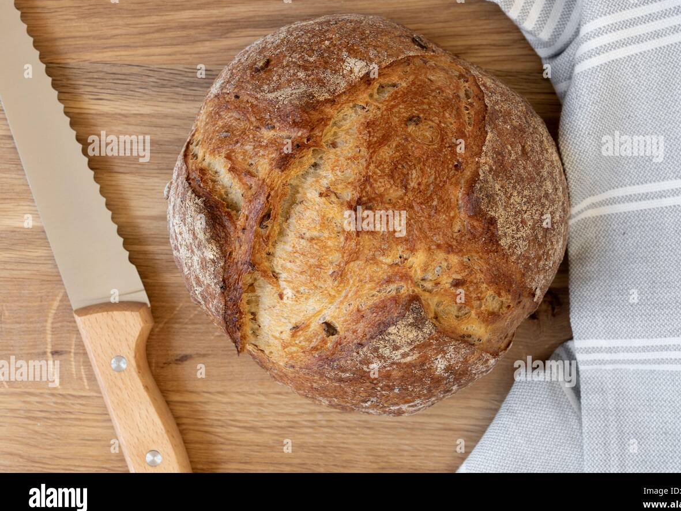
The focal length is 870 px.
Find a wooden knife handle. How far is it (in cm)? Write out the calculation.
Location: (131, 386)
Edges: (102, 304), (162, 472)
Size in the image = sqrt((162 - 102)**2 + (472 - 304)**2) = 178 px
Actual size ~ 10.5 cm
Depth = focal length * actual size / size in the image = 870 * 10.5 / 178 = 51.3 cm
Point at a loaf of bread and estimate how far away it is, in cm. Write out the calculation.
Location: (365, 213)
Edges: (218, 78), (509, 342)
Size in the image = sqrt((509 - 218)**2 + (342 - 78)**2) = 393 px
Actual size ~ 19.1 cm
Depth = focal length * actual size / size in the image = 870 * 19.1 / 393 = 42.3 cm
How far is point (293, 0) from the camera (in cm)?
50.9
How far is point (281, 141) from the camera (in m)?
0.41
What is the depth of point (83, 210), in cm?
50.0
